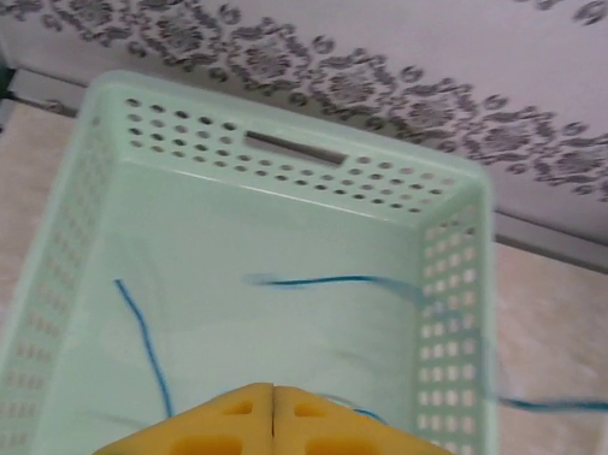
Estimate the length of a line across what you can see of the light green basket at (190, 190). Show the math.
Real span: about 25.9 cm
Edges: (16, 297), (493, 287)
Span in pixels = sqrt((493 - 16)^2 + (297 - 287)^2) = 477 px
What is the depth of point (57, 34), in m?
0.332
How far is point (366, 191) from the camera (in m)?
0.338
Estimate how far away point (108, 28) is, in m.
0.317
